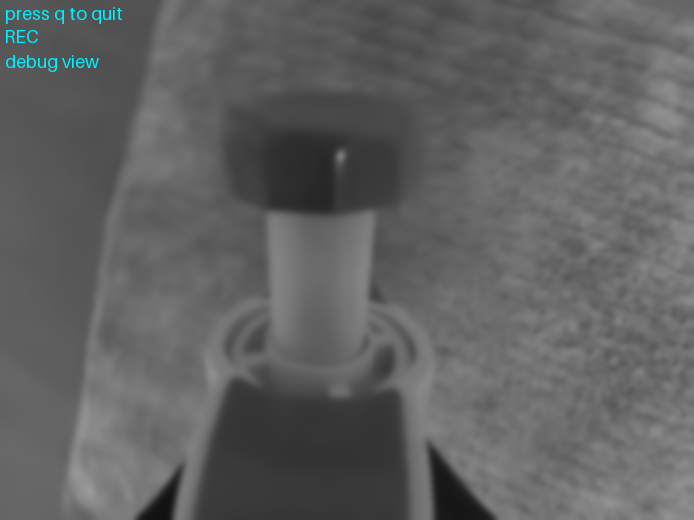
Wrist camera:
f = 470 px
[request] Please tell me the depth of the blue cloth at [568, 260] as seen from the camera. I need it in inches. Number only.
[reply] 6.6
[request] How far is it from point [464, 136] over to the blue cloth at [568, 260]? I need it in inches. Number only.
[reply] 2.2
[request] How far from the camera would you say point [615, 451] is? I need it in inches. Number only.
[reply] 7.2
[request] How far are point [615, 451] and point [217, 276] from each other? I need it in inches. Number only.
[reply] 6.4
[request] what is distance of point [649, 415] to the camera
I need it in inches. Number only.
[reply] 7.0
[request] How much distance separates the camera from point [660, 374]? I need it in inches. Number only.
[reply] 6.8
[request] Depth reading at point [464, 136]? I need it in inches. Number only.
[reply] 6.4
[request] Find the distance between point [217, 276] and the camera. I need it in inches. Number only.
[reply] 7.3
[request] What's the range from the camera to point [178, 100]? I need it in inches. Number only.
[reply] 6.7
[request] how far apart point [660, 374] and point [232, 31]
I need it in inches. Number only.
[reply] 7.6
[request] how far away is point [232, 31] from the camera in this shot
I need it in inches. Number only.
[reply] 6.4
